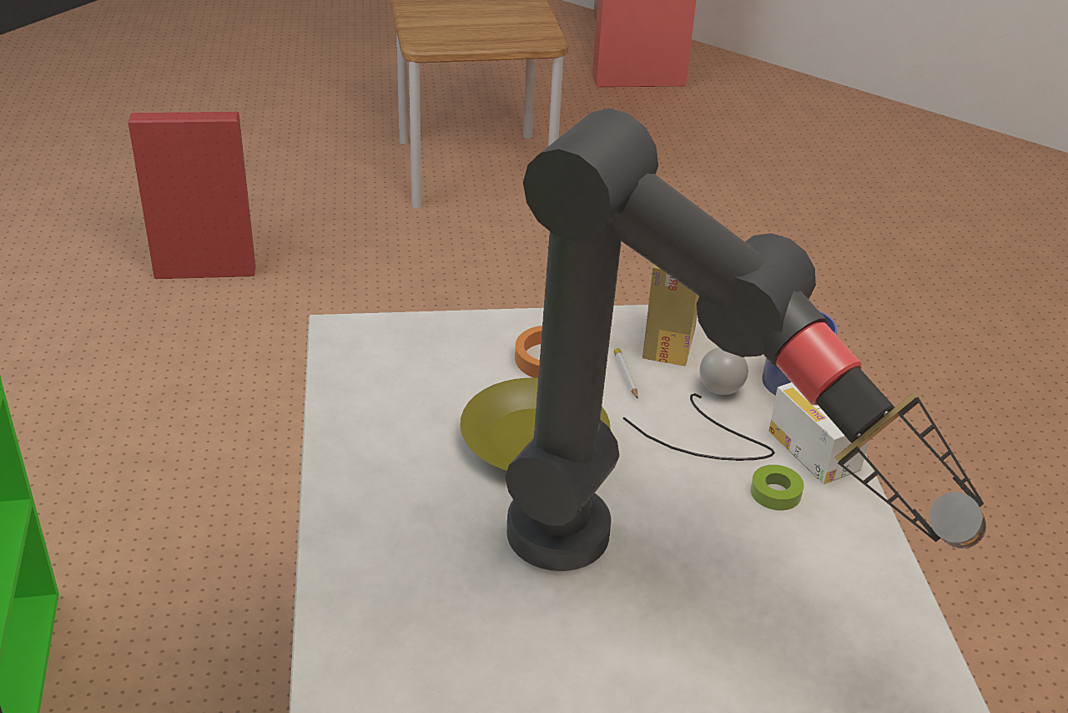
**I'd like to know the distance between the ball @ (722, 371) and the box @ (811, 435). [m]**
0.16 m.

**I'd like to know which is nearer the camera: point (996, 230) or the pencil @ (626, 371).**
The pencil @ (626, 371).

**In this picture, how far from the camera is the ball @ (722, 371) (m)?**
1.71 m.

